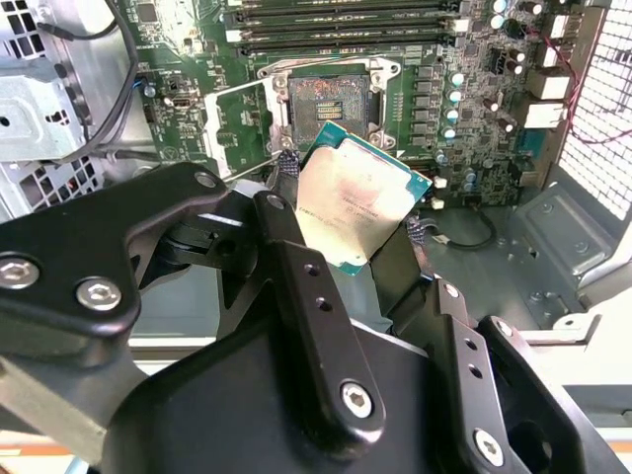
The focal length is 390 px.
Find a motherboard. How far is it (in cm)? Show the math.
Pixel: (441, 83)
Endpoints: (143, 104), (563, 104)
Size in the image = 563 - 143 = 420 px
Actual size ≈ 30.2 cm
Distance from the camera = focal length × actual size / size in the image = 390 × 30.2 / 420 = 28.0 cm
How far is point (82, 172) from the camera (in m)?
0.323
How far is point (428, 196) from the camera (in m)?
0.326
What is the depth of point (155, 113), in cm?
30.3
